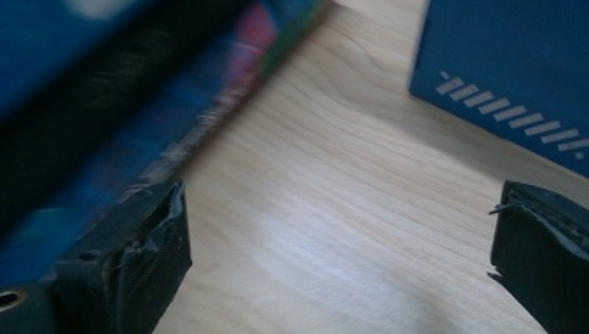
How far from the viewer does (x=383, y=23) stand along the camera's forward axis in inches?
8.11

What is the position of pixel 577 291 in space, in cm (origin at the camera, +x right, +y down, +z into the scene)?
(5.1, 2.2, 6.6)

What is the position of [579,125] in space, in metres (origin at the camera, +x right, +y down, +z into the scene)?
(0.102, -0.015, 0.132)

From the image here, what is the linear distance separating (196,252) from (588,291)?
12.1 centimetres

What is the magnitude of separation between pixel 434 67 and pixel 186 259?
12.4cm

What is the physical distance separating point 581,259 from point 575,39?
8.1cm

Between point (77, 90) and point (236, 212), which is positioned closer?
point (77, 90)

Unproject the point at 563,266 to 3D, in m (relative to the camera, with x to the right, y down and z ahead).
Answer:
(0.051, 0.019, 0.069)

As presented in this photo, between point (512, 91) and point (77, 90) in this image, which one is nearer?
point (77, 90)

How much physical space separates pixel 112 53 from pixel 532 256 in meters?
0.126

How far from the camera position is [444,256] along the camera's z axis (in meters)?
0.137

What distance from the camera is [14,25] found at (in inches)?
3.69

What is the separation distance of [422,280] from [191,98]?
0.108 m

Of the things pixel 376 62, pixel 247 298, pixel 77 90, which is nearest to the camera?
pixel 77 90

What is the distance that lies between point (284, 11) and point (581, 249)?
0.142m

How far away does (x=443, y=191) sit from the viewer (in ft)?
0.494

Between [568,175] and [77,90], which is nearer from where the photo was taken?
[77,90]

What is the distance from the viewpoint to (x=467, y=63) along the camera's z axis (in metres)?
0.145

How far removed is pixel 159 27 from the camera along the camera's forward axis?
0.130m

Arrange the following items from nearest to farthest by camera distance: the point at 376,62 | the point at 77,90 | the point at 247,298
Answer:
the point at 77,90 < the point at 247,298 < the point at 376,62

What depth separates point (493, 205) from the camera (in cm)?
14.5

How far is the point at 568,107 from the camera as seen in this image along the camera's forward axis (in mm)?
130

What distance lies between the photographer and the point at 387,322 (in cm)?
12.7
